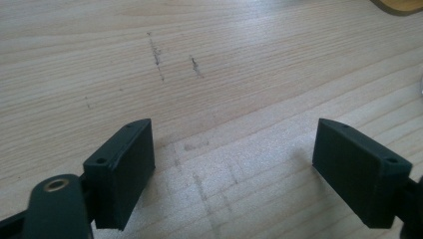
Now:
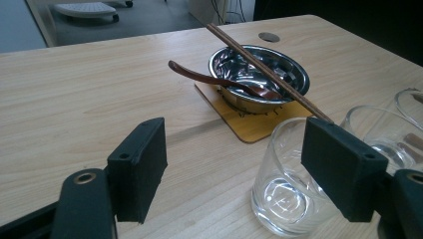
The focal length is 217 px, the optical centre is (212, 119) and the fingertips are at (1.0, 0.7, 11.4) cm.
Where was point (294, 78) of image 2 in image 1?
out of view
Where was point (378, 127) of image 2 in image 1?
out of view
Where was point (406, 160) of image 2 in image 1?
out of view
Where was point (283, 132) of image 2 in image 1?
out of view
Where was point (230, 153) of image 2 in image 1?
[371, 28]
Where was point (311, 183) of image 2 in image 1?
out of view
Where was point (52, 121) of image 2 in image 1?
out of view
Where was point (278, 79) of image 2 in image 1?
out of view
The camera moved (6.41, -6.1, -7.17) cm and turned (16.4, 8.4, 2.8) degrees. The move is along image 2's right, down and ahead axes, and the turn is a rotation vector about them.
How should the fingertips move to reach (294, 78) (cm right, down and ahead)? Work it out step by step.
Match in image 1: out of view, so can't triangulate
Estimated depth ≈ 29.8 cm
Right of the camera ≈ 11.4 cm
Down from the camera ≈ -5.7 cm
Offset = (right, down, depth) - fingertips = (11.4, -5.7, 29.8) - (1.0, 0.7, 11.4) = (10.4, -6.4, 18.4) cm
Is that point where the fingertips would close? no
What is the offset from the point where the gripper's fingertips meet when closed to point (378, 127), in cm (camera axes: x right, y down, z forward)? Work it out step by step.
Match in image 1: out of view, so can't triangulate
Estimated depth ≈ 20.8 cm
Right of the camera ≈ 16.1 cm
Down from the camera ≈ 0.8 cm
Offset = (right, down, depth) - fingertips = (16.1, 0.8, 20.8) - (1.0, 0.7, 11.4) = (15.1, 0.1, 9.4) cm
Is that point where the fingertips would close? no
